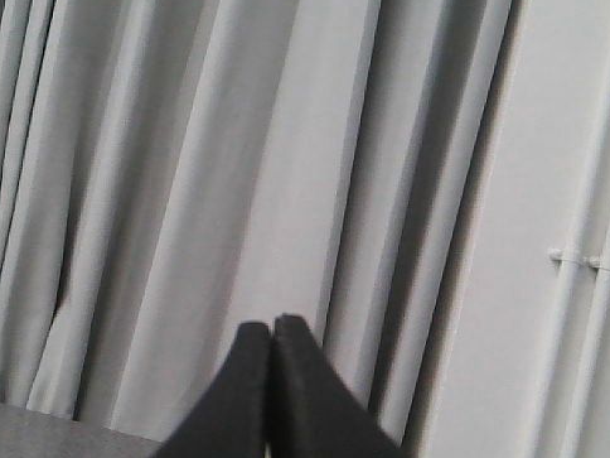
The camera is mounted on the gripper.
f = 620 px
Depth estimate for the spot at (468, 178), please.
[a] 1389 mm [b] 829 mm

b

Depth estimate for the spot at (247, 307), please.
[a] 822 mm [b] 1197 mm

a

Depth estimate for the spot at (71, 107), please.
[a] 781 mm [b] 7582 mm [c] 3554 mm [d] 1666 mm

a

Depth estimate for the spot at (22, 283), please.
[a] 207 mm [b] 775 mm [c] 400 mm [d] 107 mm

b

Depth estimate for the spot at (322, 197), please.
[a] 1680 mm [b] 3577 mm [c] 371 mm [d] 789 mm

d

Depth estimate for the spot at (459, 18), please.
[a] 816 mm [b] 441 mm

a

